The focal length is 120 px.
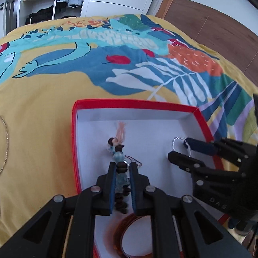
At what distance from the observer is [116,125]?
163 mm

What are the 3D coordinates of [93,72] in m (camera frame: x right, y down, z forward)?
(-0.066, -0.110, 0.209)

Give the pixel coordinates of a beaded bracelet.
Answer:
[119, 157]

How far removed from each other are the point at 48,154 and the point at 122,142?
0.306 feet

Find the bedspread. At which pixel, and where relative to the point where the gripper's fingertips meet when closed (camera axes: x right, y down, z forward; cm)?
(45, 89), offset (-12.9, -10.6, 3.0)

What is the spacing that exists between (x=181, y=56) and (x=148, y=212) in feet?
1.690

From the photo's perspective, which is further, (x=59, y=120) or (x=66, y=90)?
(x=66, y=90)

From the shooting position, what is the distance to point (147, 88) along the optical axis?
0.227 meters

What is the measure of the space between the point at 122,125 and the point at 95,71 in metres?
0.132

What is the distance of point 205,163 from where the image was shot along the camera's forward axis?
0.173 meters

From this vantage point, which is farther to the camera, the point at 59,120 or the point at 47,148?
the point at 59,120

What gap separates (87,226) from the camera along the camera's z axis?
41 millimetres

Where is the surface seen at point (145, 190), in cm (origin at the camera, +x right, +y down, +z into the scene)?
(1.1, 4.1, 7.4)

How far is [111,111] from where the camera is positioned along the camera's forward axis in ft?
0.493

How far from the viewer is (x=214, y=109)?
268 millimetres

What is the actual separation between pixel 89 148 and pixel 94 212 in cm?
8.6

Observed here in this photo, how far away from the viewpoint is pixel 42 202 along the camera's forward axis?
88 millimetres

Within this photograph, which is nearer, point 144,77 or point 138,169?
point 138,169

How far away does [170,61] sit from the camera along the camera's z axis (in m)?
0.368

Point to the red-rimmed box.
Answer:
[74, 151]
